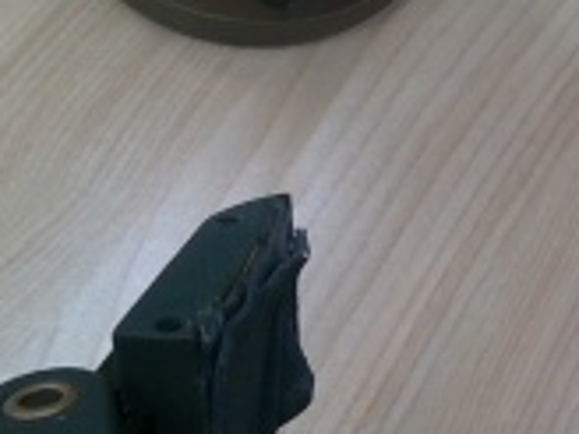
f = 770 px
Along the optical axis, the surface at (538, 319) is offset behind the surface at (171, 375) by 0.11 m.
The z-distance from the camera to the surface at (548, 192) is 0.20 m.
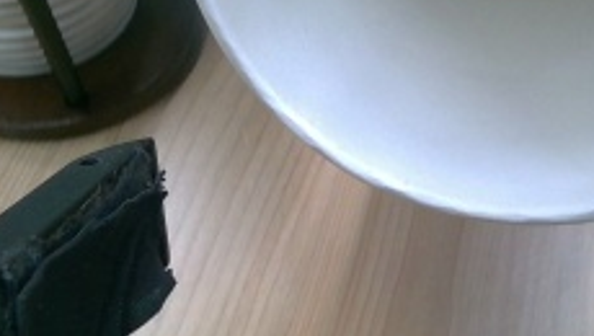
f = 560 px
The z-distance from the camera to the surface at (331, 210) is 0.21 m.
